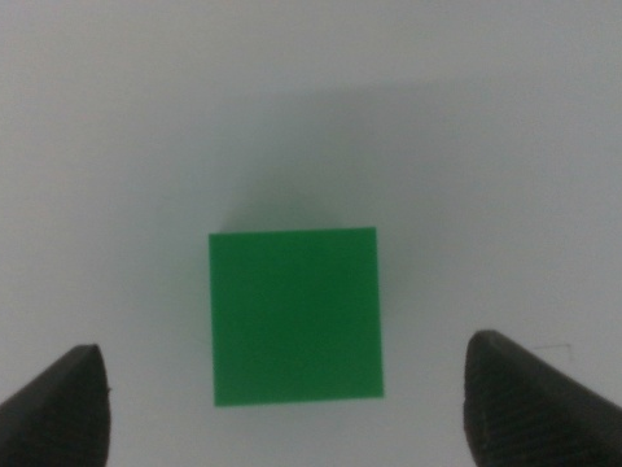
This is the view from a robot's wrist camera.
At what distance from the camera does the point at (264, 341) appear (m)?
0.168
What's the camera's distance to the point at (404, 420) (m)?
0.222
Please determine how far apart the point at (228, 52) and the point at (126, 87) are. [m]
0.041
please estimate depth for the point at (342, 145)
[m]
0.227
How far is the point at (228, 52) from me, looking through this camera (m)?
0.222
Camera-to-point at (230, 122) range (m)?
0.221
